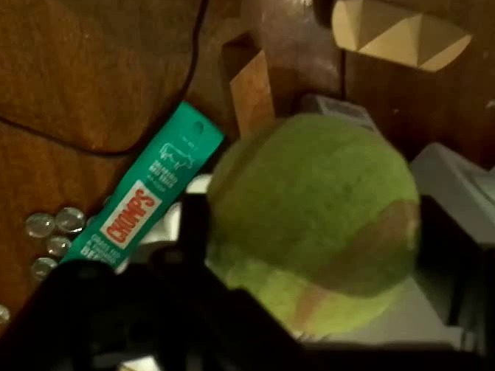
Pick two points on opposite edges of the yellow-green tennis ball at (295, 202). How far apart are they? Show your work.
Actual size ~ 5.9 cm
Edge pixels: (226, 152), (404, 283)
Apparent size = sqrt((404 - 226)**2 + (283 - 152)**2) = 221 px
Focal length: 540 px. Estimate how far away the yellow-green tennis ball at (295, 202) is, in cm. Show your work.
Distance from the camera = focal length * actual size / apparent size = 540 * 5.9 / 221 = 14.4 cm
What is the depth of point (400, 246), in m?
0.14
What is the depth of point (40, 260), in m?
0.37
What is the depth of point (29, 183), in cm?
34.6
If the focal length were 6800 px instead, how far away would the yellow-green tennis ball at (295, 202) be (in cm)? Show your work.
Distance from the camera = focal length * actual size / apparent size = 6800 * 5.9 / 221 = 181.5 cm
